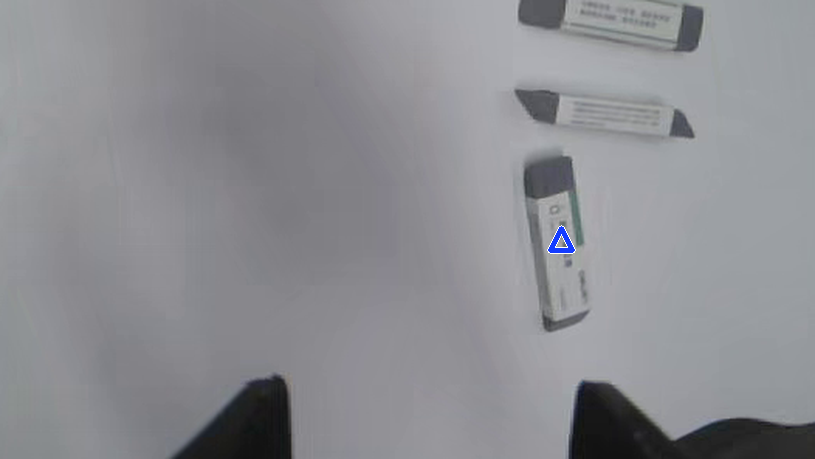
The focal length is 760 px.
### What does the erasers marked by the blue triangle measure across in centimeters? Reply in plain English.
Somewhere near 1.8 cm.

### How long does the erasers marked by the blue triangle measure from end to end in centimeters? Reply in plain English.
Looks like 6.2 cm.

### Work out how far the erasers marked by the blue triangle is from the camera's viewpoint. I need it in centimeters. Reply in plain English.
26.2 cm, roughly.

